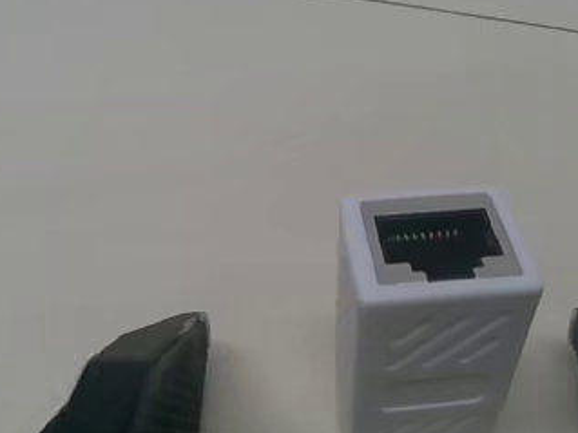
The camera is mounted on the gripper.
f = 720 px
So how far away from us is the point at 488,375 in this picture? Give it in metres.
0.083
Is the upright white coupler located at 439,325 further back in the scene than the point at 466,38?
no
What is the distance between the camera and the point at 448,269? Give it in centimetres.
8.0
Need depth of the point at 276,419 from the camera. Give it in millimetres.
98
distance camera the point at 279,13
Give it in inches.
6.9
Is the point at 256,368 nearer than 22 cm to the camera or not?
yes
